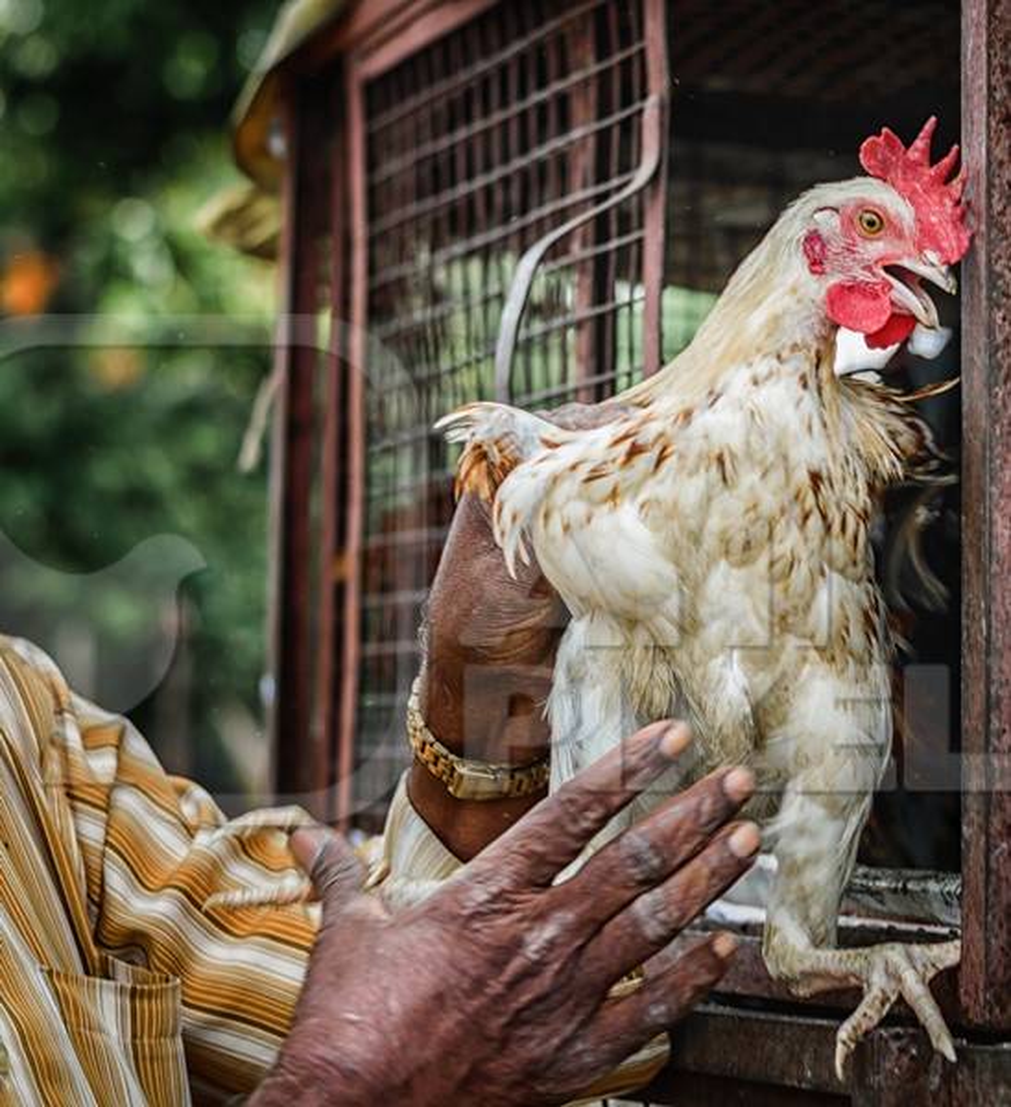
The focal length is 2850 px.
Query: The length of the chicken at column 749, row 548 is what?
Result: Approx. 38 cm.
